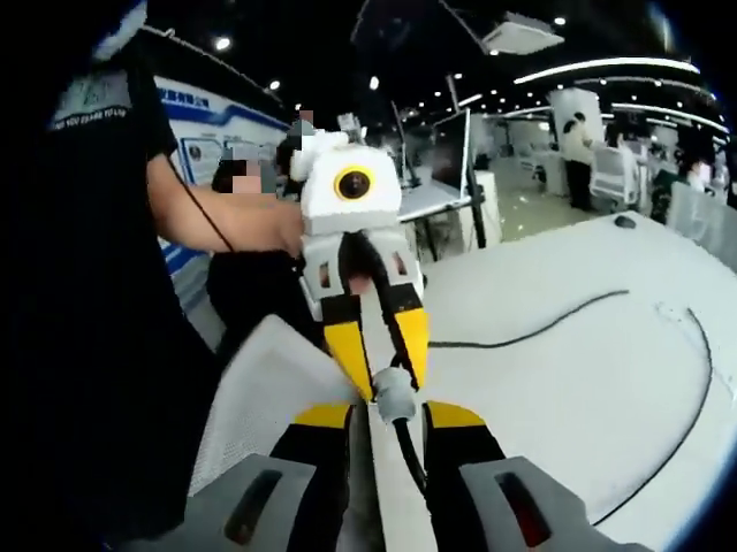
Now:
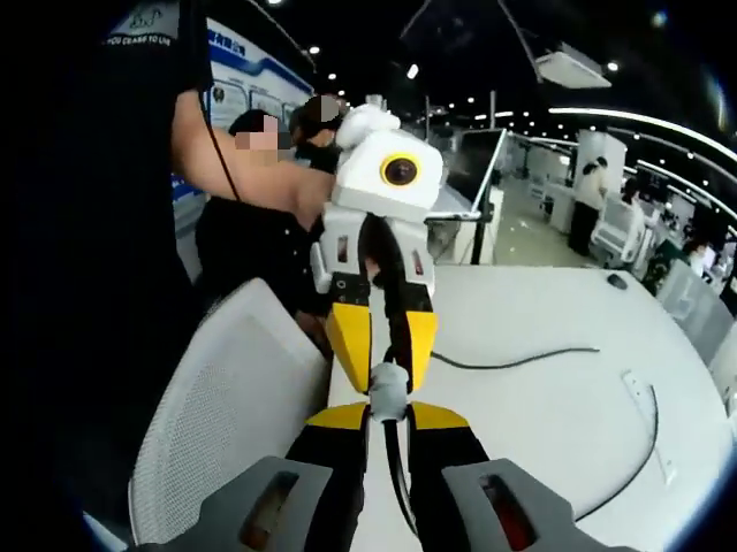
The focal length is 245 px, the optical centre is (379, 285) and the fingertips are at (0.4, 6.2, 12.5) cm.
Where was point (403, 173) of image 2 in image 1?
[356, 185]
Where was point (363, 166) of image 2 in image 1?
[319, 191]
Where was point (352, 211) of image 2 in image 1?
[328, 235]
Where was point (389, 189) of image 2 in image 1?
[351, 204]
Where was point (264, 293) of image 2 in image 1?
[279, 327]
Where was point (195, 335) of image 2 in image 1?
[220, 383]
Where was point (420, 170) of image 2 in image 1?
[373, 177]
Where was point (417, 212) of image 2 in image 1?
[386, 216]
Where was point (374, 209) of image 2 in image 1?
[347, 227]
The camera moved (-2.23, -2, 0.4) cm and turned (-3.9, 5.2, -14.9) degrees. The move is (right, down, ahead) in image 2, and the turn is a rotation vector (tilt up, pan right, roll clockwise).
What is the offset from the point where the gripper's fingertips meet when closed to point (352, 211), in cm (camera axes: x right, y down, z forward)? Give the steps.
In image 1: (328, 235)
Lens distortion: small
With the camera's turn undone = (328, 235) rotated by (3.9, -5.2, 14.9) degrees = (321, 201)
Shift in x = 321 - 352 = -31 px
Pixels from centre = 321 - 379 = -58 px
Depth = (focal length * move right - pixels from centre * move ahead) / shift = (245 * (-2.23) - (-58) * 0.4) / (-31) = (-546.35 - (-23.2)) / (-31) = -523.15 / (-31) = 16.9 cm
Right of the camera ~ -1.9 cm
Down from the camera ~ -5.4 cm
Offset = (right, down, depth) - fingertips = (-1.9, -5.4, 16.9) - (0.4, 6.2, 12.5) = (-2.3, -11.6, 4.4) cm
Would the fingertips close on that exact spot? no
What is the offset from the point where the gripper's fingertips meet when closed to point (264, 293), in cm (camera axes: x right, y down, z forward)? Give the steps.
In image 1: (279, 327)
Lens distortion: too large to triangulate
Depth by eye ~ 32.5 cm
Right of the camera ~ -16.6 cm
Down from the camera ~ 1.1 cm
Offset = (right, down, depth) - fingertips = (-16.6, 1.1, 32.5) - (0.4, 6.2, 12.5) = (-17.0, -5.1, 20.0) cm
Would the fingertips close on that exact spot? no
